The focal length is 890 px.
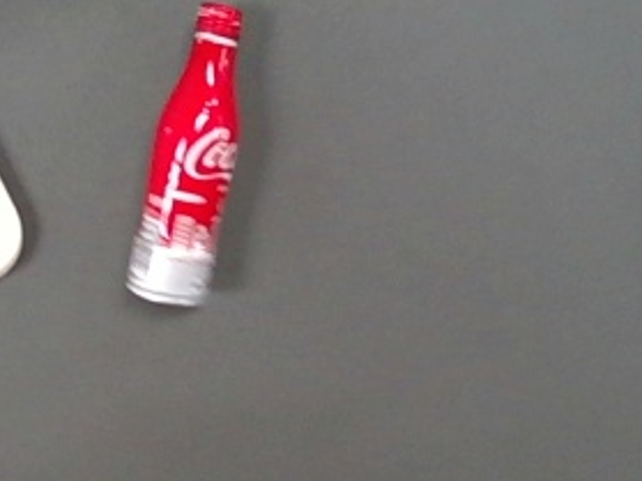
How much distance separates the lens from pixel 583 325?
1.952ft

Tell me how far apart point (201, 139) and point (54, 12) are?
12.9 cm

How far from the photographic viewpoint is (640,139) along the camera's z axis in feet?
1.91

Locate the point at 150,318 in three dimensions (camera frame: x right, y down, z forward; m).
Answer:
(-0.114, 0.053, 0.588)

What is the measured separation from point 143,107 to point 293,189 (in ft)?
0.36

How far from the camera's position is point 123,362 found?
23.22 inches

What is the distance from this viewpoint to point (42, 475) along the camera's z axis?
59.7 cm

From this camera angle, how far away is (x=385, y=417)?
599 millimetres

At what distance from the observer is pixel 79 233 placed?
580 mm

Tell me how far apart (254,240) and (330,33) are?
139mm

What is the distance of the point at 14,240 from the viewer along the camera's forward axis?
1.887 ft

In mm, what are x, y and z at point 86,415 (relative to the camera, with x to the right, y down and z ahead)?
(-161, 120, 593)

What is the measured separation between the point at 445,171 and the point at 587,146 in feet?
0.30

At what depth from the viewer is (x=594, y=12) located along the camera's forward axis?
0.57 meters

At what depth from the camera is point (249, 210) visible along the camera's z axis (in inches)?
22.90

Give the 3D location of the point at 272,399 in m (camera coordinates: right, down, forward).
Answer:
(-0.033, 0.108, 0.596)

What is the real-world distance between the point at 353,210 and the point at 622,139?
0.18 metres

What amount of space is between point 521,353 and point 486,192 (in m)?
0.11
